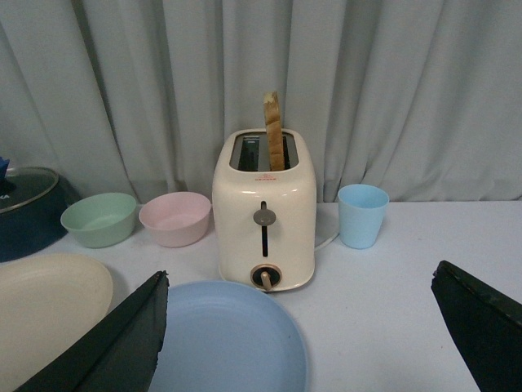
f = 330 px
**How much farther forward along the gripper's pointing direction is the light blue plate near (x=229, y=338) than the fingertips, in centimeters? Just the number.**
16.7

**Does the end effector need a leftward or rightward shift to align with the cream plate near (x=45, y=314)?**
left

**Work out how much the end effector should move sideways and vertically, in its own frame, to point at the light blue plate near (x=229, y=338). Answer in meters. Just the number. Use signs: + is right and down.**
[-0.045, 0.255]

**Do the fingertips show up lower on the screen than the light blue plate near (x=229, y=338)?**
no

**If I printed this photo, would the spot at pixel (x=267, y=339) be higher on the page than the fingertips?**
no

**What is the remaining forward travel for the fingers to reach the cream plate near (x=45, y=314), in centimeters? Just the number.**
20.3

